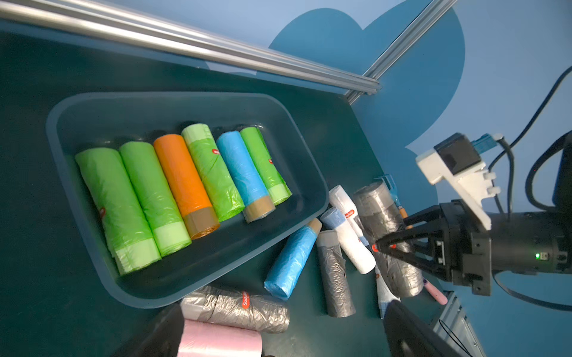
How much higher or lower than the tool line is the bright green roll located at (251, 134), as seen by the wrist camera in cm?
Answer: 1.0 up
Measure the gap from the fingertips to the blue roll located at (283, 277). [cm] Digits only.
Answer: 22.9
Is the grey roll located at (332, 262) less than 50 cm away from the gripper tips or not? True or false?
Answer: True.
